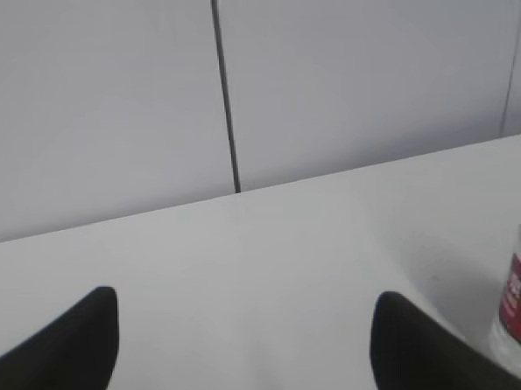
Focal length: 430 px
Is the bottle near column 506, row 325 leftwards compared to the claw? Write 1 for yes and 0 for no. 0
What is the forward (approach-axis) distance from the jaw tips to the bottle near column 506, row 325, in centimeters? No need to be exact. That'd be 12 cm.
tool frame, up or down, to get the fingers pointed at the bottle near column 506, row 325 The gripper should go down.
